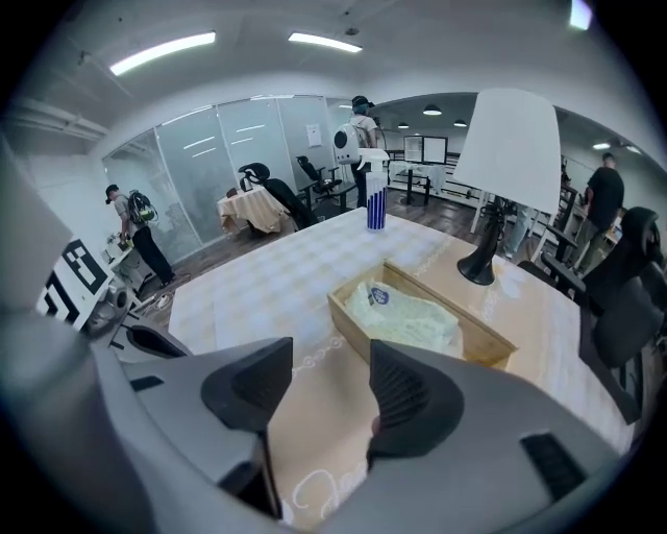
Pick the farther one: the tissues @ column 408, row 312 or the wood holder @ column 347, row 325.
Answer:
wood holder
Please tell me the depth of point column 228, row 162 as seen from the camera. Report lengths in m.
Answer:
2.210
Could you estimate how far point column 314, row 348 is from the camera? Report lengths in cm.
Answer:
23.0
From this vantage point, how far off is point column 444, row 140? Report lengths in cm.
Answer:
181.3
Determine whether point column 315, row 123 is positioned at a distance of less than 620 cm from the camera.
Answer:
yes
